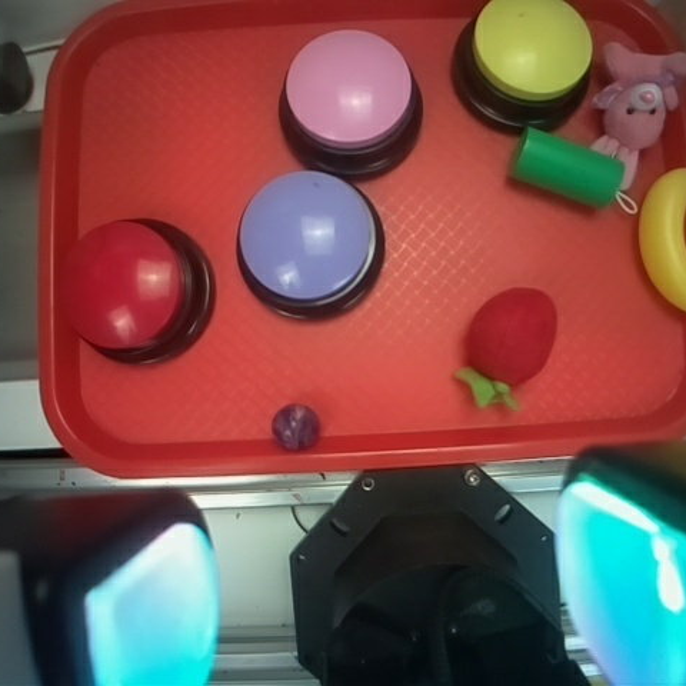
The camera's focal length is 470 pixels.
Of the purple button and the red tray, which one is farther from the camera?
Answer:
The red tray
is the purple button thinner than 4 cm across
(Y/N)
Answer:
N
